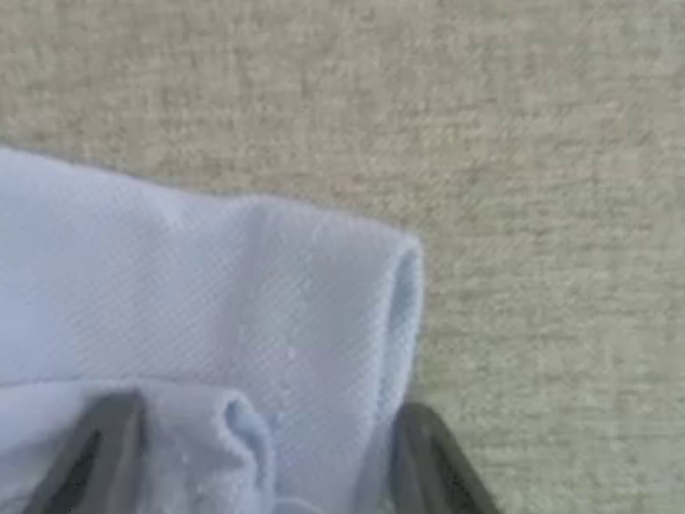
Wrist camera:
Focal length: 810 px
Say the depth of pixel (162,425). Tell me briefly.
The z-distance from the camera to pixel (162,425) is 3.9 inches.

Of the two, pixel (71,495) and pixel (260,71), which one is farther back? Tell me briefly.
Out of pixel (71,495) and pixel (260,71), the one further from the camera is pixel (260,71).

Calculate the distance from pixel (162,425) to pixel (298,137). Tell me briefly.
The distance from pixel (162,425) to pixel (298,137) is 1.7 inches.

I'd like the distance from the camera to pixel (119,117). Tell me briefly.
Measured from the camera, pixel (119,117) is 4.4 inches away.

Roughly how far is pixel (119,117) from pixel (71,495) in the actual scene? Tell me briefly.
The distance from pixel (119,117) to pixel (71,495) is 2.1 inches.

What depth would a depth sensor at the camera report for pixel (107,122)? Tell me briefly.
In this image, the depth of pixel (107,122) is roughly 4.4 inches.

Estimate how far from the lens pixel (107,14) is. Tell me briefly.
The estimated depth of pixel (107,14) from the camera is 4.5 inches.

